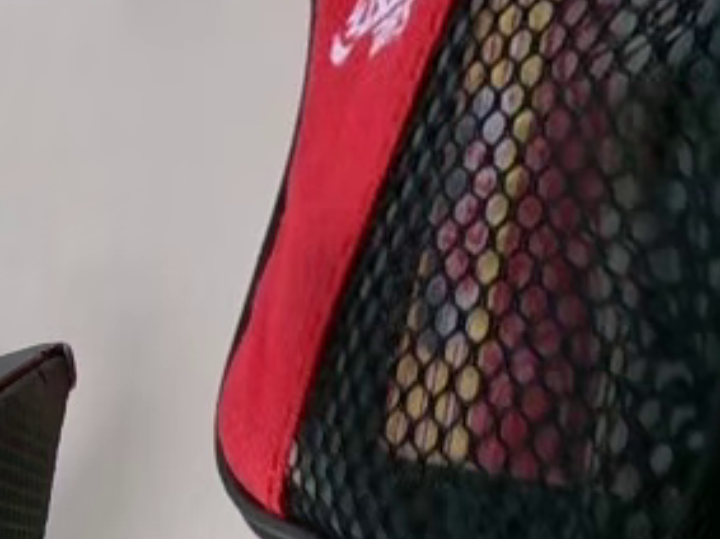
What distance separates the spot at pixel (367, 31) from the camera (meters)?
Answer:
0.156 m.
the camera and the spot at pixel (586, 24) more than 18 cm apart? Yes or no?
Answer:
No.
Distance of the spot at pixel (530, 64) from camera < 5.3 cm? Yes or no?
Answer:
No.
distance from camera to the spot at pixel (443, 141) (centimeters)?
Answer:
12.4 cm.
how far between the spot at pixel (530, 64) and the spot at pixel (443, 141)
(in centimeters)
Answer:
1.8 cm.
